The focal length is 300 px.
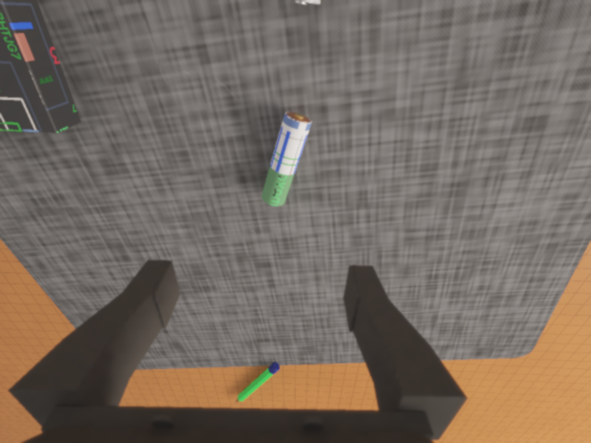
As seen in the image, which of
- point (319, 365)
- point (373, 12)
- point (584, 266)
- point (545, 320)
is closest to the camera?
point (373, 12)

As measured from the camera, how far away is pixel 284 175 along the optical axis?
0.212m

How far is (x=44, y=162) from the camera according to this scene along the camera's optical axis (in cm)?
23.3

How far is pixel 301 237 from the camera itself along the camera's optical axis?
0.865 ft

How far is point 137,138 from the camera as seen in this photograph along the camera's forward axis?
0.220 m

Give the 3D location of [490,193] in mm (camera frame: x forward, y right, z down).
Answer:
(233, 149, -22)

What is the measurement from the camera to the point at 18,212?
0.261 m

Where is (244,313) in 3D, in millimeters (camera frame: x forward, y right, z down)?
(324, -55, 98)

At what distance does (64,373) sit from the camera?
7.5 cm

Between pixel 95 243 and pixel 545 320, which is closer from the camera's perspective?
pixel 95 243

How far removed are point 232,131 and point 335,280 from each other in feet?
0.540

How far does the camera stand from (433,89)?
193mm

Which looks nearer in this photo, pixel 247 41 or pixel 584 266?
pixel 247 41

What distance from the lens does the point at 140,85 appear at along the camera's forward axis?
0.653 ft

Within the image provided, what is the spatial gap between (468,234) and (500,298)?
9.3 cm

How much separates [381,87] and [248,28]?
88 mm

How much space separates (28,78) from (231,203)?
14.2 cm

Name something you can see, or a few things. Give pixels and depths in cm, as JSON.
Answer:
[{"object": "pencil", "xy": [259, 381], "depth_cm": 38.2}, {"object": "battery", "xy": [285, 158], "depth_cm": 20.4}]
